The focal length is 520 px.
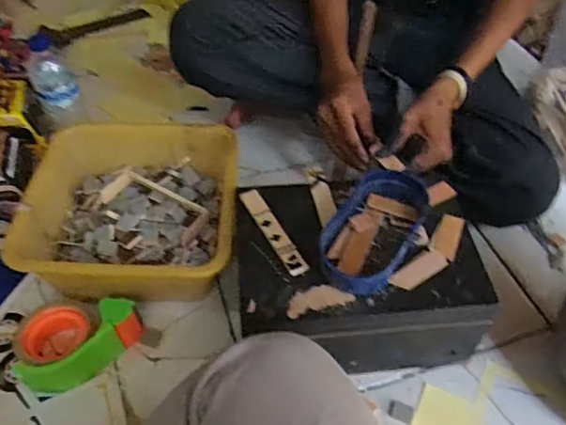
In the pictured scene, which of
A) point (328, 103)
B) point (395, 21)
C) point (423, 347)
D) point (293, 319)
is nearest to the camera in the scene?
point (293, 319)

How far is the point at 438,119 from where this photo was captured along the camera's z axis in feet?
2.280

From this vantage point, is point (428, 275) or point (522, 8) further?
point (522, 8)

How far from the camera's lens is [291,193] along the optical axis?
669 mm

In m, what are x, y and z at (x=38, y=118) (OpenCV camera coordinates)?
(-0.388, -0.150, 0.831)

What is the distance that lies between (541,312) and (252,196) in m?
0.415

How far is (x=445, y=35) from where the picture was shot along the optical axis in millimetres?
847

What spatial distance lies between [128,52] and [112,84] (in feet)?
0.419

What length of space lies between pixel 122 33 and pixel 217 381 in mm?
1001

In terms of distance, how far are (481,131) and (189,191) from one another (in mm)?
435

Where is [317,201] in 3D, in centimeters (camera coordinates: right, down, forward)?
(4.3, -1.3, 65.4)

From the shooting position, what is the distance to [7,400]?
24.70 inches

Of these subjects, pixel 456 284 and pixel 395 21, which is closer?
pixel 456 284

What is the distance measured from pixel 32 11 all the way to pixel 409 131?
1018 mm

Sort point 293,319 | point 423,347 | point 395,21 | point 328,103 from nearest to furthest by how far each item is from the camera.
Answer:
1. point 293,319
2. point 423,347
3. point 328,103
4. point 395,21

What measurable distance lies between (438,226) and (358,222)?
10.3 centimetres

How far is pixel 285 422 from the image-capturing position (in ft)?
1.331

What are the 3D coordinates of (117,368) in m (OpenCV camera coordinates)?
(-0.207, 0.194, 0.654)

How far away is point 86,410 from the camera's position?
613 millimetres

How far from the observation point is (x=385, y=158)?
70.5 centimetres

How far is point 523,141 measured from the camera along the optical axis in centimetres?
72.5

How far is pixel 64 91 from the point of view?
0.789 m

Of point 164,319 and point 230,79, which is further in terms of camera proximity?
point 230,79
